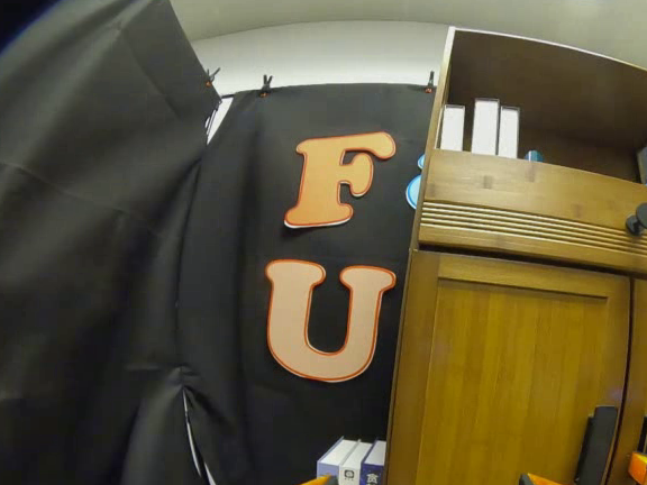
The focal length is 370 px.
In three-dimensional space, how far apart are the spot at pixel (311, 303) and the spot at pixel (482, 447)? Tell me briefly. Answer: About 0.590 meters.
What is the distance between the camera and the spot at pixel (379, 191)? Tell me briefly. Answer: Around 0.893 meters.
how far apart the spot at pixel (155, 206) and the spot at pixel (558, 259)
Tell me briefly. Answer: Around 0.853 meters, point to point.
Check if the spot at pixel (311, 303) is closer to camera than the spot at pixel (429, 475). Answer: No.
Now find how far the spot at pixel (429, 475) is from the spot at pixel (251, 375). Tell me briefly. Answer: approx 0.648 meters
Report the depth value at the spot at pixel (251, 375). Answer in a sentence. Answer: Its depth is about 0.873 meters.
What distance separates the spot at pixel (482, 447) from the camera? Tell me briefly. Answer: Around 0.304 meters.
